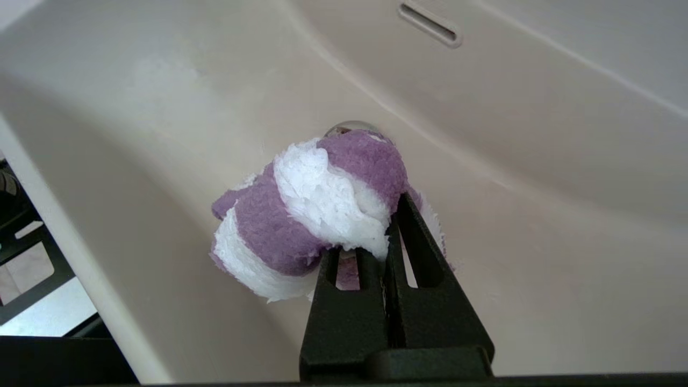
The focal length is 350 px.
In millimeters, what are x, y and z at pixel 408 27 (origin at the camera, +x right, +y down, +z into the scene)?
(53, -143, 293)

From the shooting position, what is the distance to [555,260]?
260mm

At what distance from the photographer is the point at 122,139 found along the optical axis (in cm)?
35.9

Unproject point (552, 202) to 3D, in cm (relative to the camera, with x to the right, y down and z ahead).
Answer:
(16.2, 0.6, 27.0)

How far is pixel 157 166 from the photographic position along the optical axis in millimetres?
360

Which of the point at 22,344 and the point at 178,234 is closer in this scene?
the point at 22,344

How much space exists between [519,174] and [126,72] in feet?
1.366

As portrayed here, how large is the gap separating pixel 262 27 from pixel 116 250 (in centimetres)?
30.2

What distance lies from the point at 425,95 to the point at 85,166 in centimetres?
30.2

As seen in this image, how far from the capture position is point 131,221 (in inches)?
10.73

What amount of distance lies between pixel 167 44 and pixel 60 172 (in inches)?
8.25

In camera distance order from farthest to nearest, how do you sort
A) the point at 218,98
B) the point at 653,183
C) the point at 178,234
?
the point at 218,98
the point at 178,234
the point at 653,183

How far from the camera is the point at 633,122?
20.1cm

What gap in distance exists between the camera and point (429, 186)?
1.051ft

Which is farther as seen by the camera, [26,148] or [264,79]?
[264,79]

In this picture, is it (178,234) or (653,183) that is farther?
(178,234)

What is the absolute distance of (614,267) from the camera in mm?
237

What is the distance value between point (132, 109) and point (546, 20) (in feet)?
1.313

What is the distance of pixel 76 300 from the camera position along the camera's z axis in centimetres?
37.8

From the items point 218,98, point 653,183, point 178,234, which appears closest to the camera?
point 653,183

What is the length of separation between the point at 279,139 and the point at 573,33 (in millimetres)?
270

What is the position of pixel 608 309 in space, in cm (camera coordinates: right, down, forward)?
(17.6, 7.7, 23.0)

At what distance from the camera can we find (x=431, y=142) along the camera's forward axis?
1.101 feet
